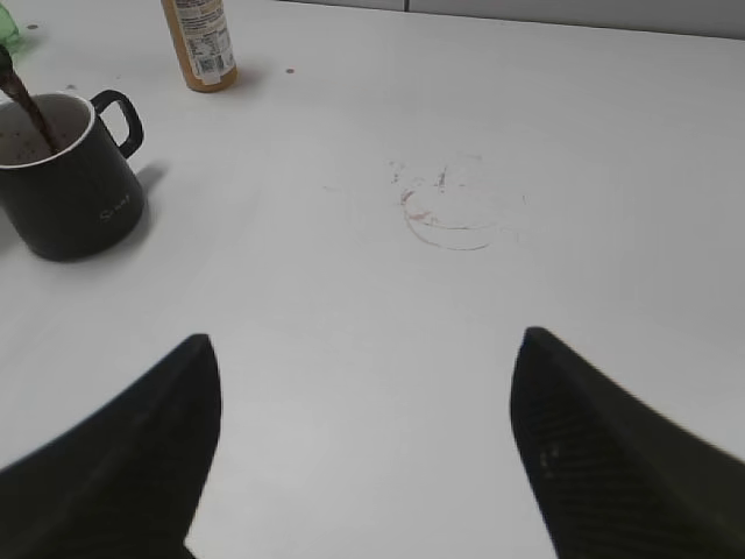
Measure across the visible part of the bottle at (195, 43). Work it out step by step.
Actual size ≈ 4.9 cm
Edge pixels: (175, 48), (229, 37)
Size in pixels = √((229 − 175)² + (48 − 37)²) = 55 px
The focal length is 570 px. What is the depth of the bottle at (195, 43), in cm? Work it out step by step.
Depth = focal length × actual size ÷ size in pixels = 570 × 4.9 ÷ 55 = 50.8 cm
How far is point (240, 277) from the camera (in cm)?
40.2
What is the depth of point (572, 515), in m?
0.10
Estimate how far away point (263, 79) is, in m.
0.56
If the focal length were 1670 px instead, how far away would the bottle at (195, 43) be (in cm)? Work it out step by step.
Depth = focal length × actual size ÷ size in pixels = 1670 × 4.9 ÷ 55 = 148.8 cm
